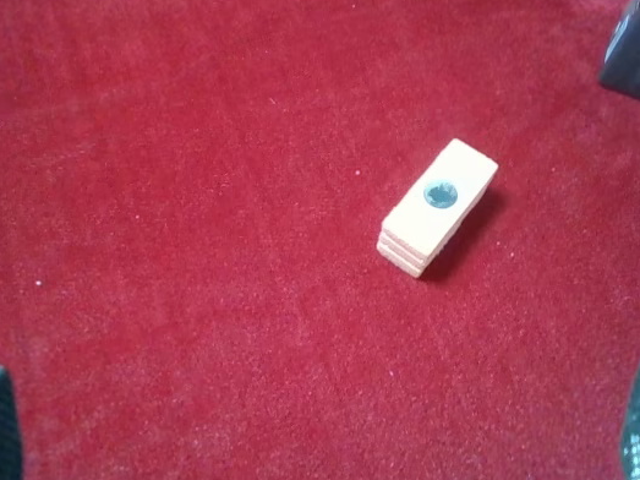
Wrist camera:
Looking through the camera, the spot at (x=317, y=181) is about 416 millimetres away.
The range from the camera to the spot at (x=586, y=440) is 364 millimetres.
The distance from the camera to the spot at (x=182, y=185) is 411 millimetres.
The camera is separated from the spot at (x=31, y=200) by 404 millimetres.
